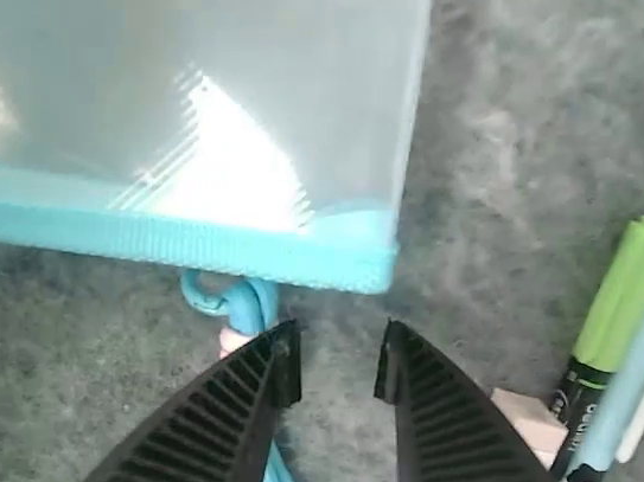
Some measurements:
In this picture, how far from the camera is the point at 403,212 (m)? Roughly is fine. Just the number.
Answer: 0.14
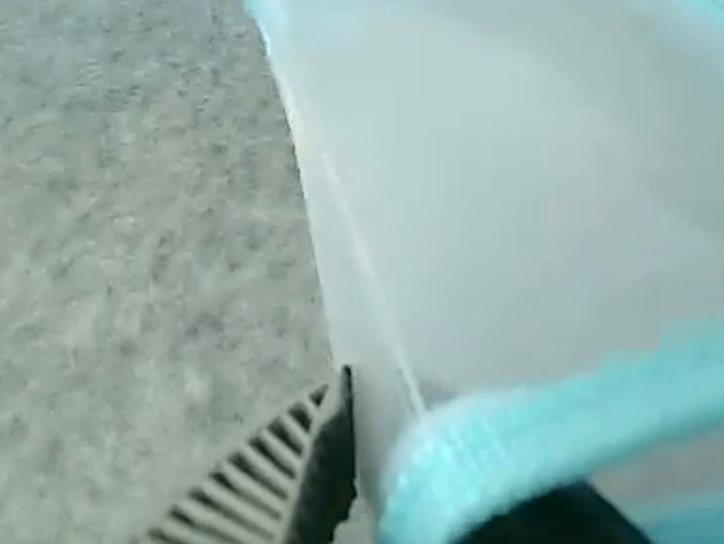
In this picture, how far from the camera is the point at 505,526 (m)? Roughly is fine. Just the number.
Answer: 0.09
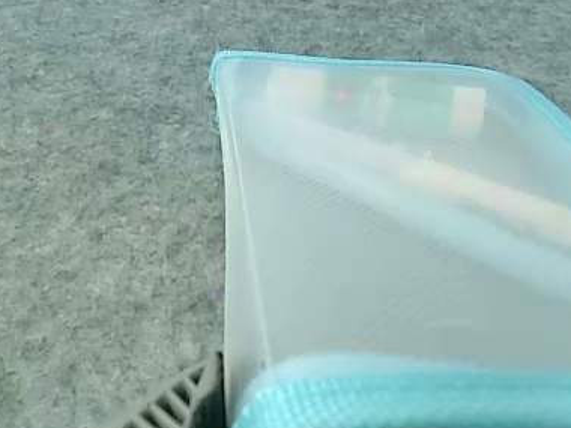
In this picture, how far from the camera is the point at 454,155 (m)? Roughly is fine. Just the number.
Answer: 0.24
